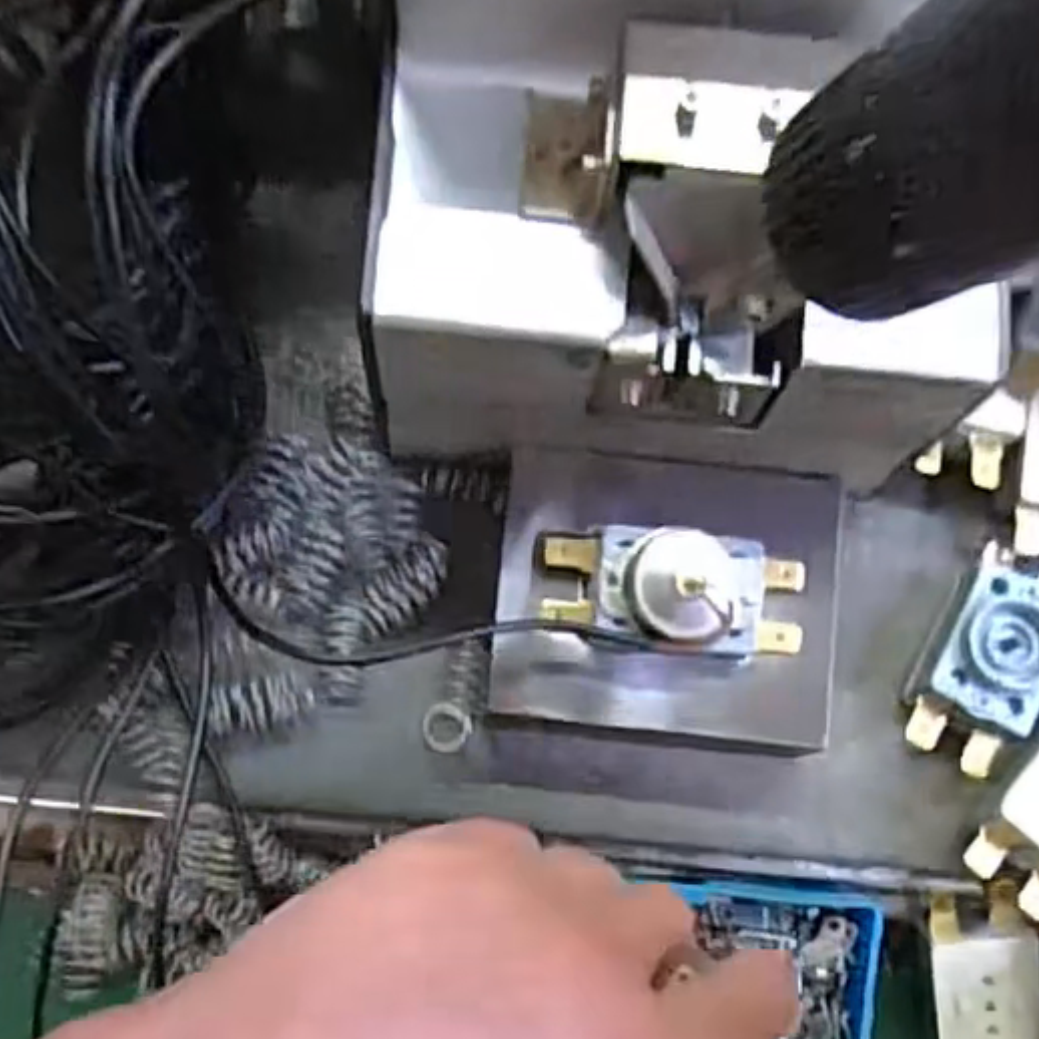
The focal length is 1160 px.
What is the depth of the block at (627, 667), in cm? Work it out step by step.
Edge pixels: (497, 586), (837, 620)
Actual size ≈ 8.4 cm
Size in pixels = √((837 - 497)² + (620 - 586)²) = 342 px
Depth = focal length × actual size / size in pixels = 1160 × 8.4 / 342 = 28.5 cm
